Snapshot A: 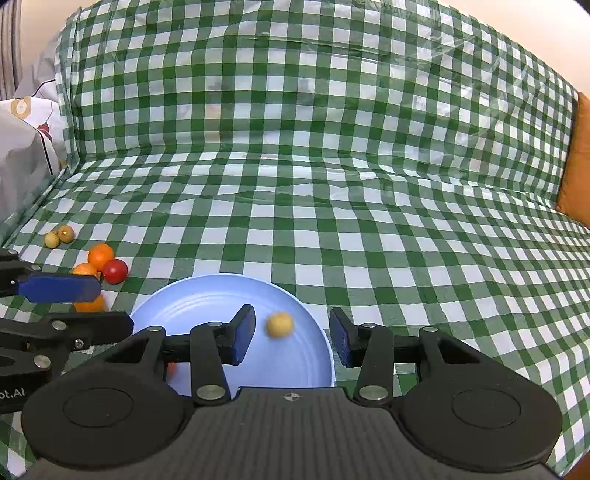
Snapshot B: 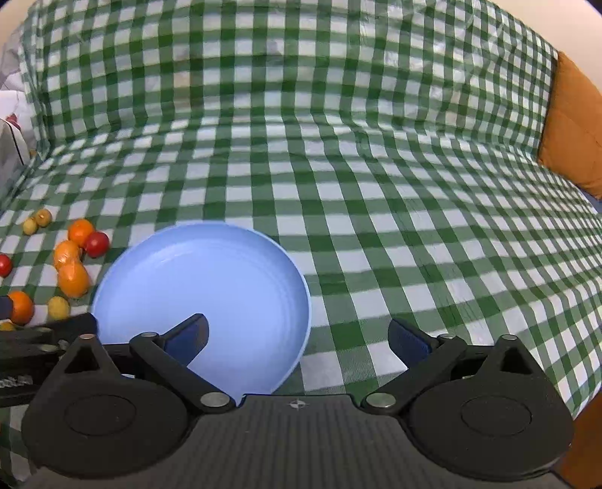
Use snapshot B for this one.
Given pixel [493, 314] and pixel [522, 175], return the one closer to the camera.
pixel [493, 314]
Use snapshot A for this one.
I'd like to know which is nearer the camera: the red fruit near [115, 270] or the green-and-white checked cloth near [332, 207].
red fruit
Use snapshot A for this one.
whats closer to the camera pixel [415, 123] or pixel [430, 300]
pixel [430, 300]
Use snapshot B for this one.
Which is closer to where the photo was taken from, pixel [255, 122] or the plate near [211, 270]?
plate near [211, 270]
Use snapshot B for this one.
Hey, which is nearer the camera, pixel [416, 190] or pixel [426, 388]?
pixel [426, 388]
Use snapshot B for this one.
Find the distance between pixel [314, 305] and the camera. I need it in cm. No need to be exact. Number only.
27
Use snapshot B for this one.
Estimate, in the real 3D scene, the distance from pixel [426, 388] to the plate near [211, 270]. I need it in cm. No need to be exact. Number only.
24
